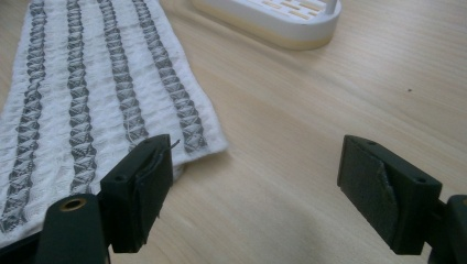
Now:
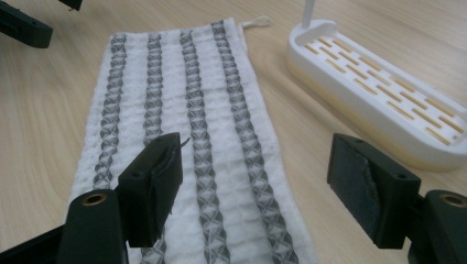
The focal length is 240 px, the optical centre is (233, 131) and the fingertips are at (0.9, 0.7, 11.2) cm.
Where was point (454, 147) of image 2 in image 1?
[311, 20]
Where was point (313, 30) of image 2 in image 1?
out of view
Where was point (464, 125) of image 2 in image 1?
[320, 6]
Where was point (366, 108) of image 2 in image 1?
[249, 11]
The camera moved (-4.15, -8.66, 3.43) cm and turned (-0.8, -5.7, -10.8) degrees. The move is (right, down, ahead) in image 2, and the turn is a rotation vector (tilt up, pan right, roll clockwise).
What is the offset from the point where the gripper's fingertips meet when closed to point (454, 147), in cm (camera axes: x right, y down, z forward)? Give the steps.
Same point in image 1: (311, 20)
Lens distortion: small
Without the rotation = (311, 20) rotated by (0.8, 5.7, 10.8) degrees = (360, 31)
Disparity in y = 31 - 147 = -116 px
Pixels from centre = 31 - 131 = -100 px
Depth = (focal length * move down - pixels from centre * move ahead) / disparity = (240 * (-8.66) - (-100) * 3.43) / (-116) = (-2078.4 - (-343)) / (-116) = -1735.4 / (-116) = 15.0 cm
Right of the camera ~ 14.0 cm
Down from the camera ~ 1.0 cm
From the fingertips = (right, down, depth) - fingertips = (14.0, 1.0, 15.0) - (0.9, 0.7, 11.2) = (13.1, 0.3, 3.8) cm
Between the fingers? no
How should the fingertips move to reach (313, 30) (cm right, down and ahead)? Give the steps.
Same point in image 1: out of view, so can't triangulate
Estimated depth ~ 22.6 cm
Right of the camera ~ 7.6 cm
Down from the camera ~ -9.7 cm
From the fingertips = (right, down, depth) - fingertips = (7.6, -9.7, 22.6) - (0.9, 0.7, 11.2) = (6.7, -10.4, 11.4) cm
Between the fingers? no
